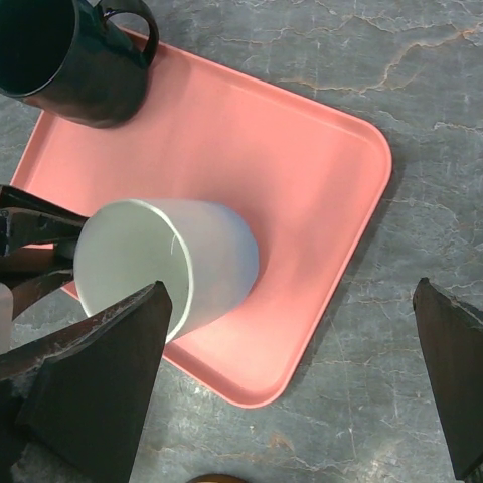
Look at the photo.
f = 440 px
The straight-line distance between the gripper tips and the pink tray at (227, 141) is 0.221 m.
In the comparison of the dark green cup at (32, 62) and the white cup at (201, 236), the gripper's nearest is the white cup.
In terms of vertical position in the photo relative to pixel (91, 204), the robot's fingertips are further down.
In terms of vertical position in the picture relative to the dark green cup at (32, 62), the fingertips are further down.
